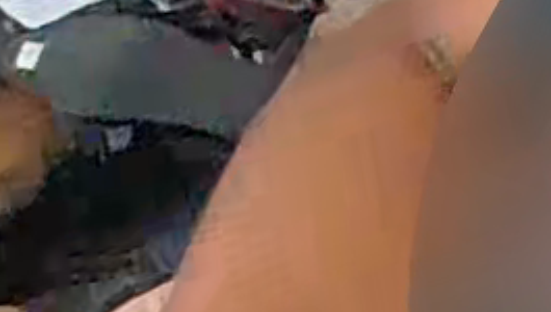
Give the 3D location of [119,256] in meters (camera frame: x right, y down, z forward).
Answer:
(-0.086, 0.056, 0.704)

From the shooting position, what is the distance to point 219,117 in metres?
0.746

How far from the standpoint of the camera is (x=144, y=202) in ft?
2.345

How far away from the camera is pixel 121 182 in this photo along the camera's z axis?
0.712 m

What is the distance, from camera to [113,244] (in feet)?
2.315

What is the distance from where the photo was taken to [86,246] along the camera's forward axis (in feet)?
2.291

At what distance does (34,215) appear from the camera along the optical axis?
68.8cm

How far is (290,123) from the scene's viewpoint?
1.194 ft

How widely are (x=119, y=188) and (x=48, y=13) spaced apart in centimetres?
14.7

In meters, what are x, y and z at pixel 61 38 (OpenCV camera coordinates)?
(-0.131, -0.072, 0.781)

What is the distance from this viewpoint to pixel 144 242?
0.712 metres

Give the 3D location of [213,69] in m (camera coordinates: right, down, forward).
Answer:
(-0.037, -0.051, 0.768)

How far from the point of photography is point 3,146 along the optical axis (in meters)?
0.655
